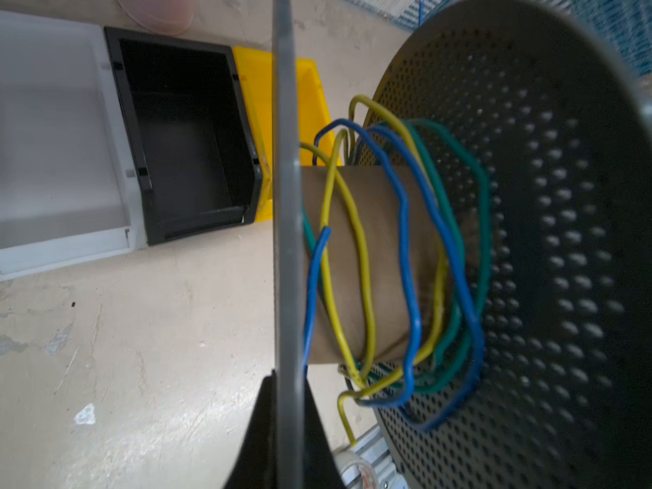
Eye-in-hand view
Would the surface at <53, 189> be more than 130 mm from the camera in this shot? Yes.
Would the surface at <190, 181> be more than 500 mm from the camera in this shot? No.
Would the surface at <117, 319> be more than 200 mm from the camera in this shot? Yes.
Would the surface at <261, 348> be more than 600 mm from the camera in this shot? No.
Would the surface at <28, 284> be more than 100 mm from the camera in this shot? Yes.
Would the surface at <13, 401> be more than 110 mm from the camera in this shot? Yes.
